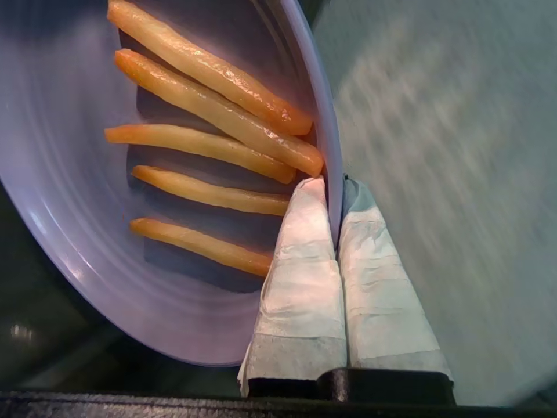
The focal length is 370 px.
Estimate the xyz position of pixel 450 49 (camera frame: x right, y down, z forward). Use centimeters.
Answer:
(9.3, -8.7, 19.9)

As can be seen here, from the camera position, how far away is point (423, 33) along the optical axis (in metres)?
0.205

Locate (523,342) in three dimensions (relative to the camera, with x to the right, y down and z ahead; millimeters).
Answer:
(158, 86, 233)

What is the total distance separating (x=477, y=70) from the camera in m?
0.194

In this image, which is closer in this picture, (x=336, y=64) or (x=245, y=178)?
(x=245, y=178)

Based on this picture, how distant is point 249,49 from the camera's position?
138 millimetres

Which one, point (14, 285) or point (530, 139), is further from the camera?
point (14, 285)

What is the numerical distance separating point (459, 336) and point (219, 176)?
0.669ft

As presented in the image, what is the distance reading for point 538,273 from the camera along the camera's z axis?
21.4 cm

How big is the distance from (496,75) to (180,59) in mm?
158

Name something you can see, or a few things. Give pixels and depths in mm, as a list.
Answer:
- plate (65,175): 200 mm
- fries (209,140): 153 mm

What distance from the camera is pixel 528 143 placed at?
193 millimetres

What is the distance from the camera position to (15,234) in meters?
0.283

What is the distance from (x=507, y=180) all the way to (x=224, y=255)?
0.162m

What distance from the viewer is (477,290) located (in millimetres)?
236

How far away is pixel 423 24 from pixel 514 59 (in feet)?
0.166

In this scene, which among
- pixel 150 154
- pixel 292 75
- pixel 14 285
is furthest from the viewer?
pixel 14 285

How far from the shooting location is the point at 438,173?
22.8 cm
